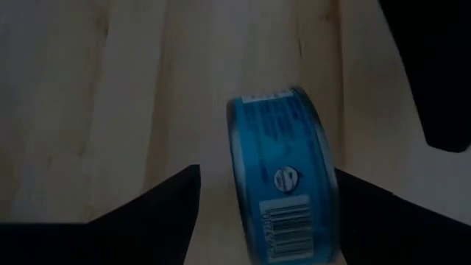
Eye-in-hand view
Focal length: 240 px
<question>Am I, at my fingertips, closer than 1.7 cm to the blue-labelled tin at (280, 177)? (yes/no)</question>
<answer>No</answer>
